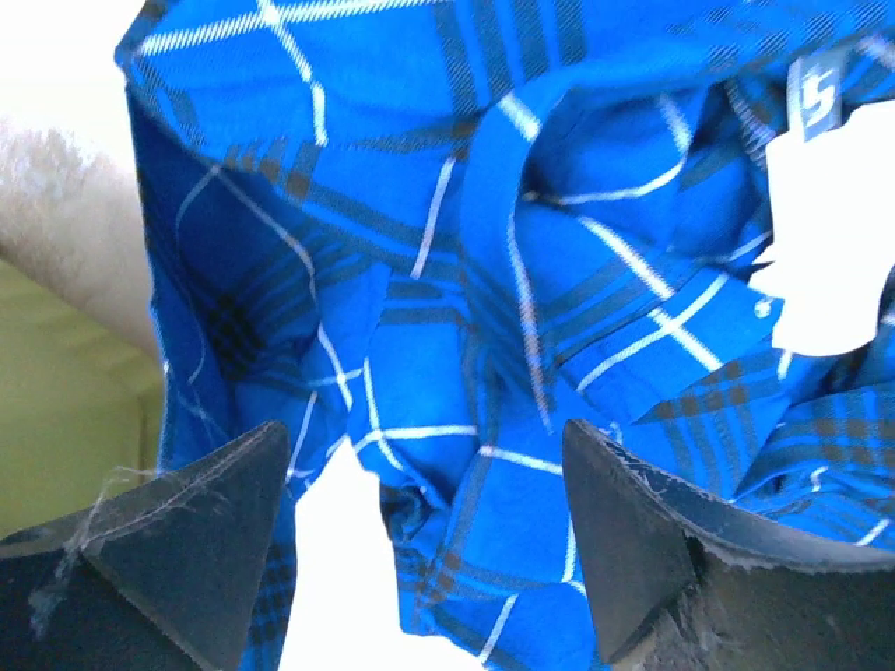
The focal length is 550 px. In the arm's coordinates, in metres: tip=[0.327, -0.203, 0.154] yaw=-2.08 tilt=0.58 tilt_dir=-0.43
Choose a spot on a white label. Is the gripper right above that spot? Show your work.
White label: at (831, 252)
Spot straight below the gripper: (442, 351)
Gap right in the image ≈ 0.135 m
Gap up in the image ≈ 0.046 m
Image right, in the arm's axes = (cos(yaw), sin(yaw)) = (cos(-2.08), sin(-2.08)) = (-0.487, -0.873)
Image up, in the arm's axes = (-sin(yaw), cos(yaw)) = (0.873, -0.487)
Move = gap right × image right + gap up × image up = 0.135 × (-0.487, -0.873) + 0.046 × (0.873, -0.487) = (-0.026, -0.140) m
New position = tip + move = (0.327, -0.203) + (-0.026, -0.140) = (0.301, -0.343) m
Distance to move = √((-0.026)² + (-0.140)²) = 0.142 m
Lined up (within 0.02 m)? 0.142 ≥ 0.02, so no
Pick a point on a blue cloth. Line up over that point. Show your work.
Blue cloth: at (452, 229)
Spot straight below the gripper: (442, 351)
Gap right in the image ≈ 0.005 m
Gap up in the image ≈ 0.052 m
Image right, in the arm's axes = (cos(yaw), sin(yaw)) = (cos(-2.08), sin(-2.08)) = (-0.487, -0.873)
Image up, in the arm's axes = (-sin(yaw), cos(yaw)) = (0.873, -0.487)
Move = gap right × image right + gap up × image up = 0.005 × (-0.487, -0.873) + 0.052 × (0.873, -0.487) = (0.043, -0.030) m
New position = tip + move = (0.327, -0.203) + (0.043, -0.030) = (0.370, -0.233) m
Distance to move = √(0.043² + (-0.030)²) = 0.052 m
Lined up before the move (within 0.02 m)? 0.052 ≥ 0.02, so no
